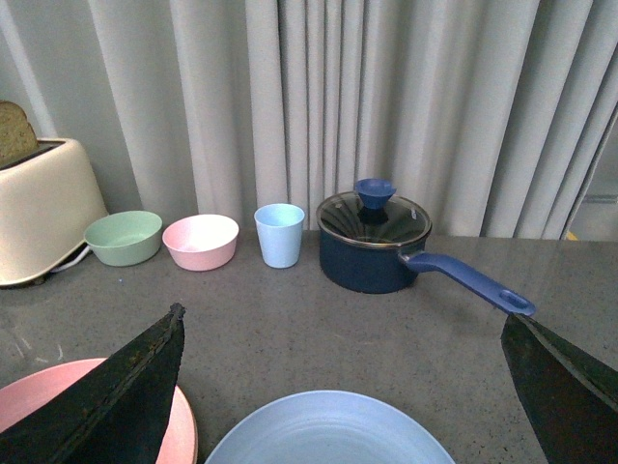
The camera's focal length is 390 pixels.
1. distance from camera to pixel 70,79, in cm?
61.1
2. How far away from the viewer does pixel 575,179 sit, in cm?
62.9
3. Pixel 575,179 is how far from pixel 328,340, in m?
0.497
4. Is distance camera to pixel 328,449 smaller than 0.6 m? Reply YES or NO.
YES.
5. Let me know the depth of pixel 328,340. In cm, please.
47.4
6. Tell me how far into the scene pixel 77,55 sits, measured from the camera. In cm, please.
59.6
